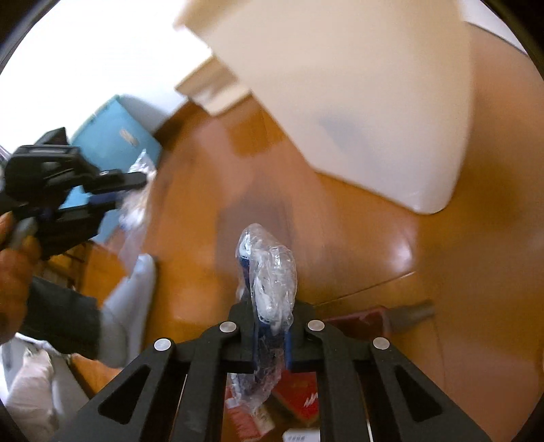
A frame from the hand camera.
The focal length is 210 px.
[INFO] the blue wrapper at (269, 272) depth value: 10 cm.
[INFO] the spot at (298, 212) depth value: 27 cm.
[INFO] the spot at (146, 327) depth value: 36 cm.
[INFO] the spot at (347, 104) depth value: 13 cm.
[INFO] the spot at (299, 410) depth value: 15 cm.
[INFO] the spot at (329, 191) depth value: 26 cm.
